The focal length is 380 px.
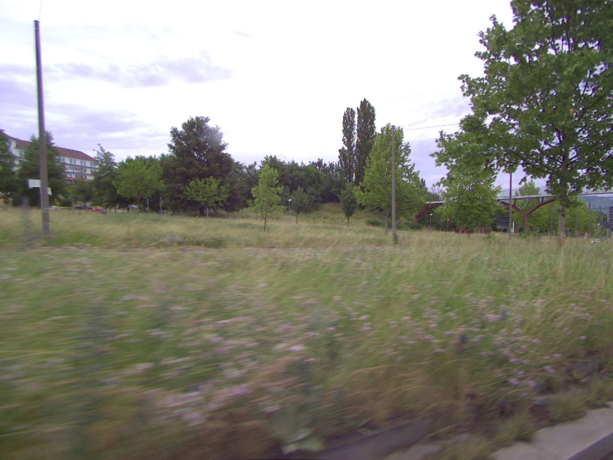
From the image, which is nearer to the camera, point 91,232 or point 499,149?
point 499,149

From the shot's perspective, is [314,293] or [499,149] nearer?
[314,293]

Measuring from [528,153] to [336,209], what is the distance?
207 ft

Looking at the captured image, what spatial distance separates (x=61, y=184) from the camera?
52.6 metres

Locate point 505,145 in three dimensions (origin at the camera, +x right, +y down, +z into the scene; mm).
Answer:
(6437, -2615, 12582)

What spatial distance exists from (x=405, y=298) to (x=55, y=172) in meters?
61.6

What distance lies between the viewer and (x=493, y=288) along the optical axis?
500 cm

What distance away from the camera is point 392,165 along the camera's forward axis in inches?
1494

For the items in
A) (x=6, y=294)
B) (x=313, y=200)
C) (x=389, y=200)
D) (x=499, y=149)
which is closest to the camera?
(x=6, y=294)

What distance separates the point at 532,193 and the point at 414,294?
67.3 m

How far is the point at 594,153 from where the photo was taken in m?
13.1

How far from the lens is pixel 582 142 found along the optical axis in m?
12.9

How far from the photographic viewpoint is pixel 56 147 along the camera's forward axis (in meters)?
56.6

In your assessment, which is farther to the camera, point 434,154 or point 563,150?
point 434,154

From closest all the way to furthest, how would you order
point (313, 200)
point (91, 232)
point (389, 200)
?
1. point (91, 232)
2. point (389, 200)
3. point (313, 200)

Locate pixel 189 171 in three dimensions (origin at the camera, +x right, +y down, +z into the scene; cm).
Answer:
(-1664, -794, 5297)

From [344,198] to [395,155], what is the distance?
2216cm

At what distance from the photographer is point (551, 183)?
40.8ft

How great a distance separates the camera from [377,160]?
38.2 meters

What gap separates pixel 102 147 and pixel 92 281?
217 feet

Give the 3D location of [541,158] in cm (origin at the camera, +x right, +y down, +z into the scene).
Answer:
(823, -239, 1368)

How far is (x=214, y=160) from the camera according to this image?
5564cm

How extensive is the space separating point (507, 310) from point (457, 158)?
11800 millimetres
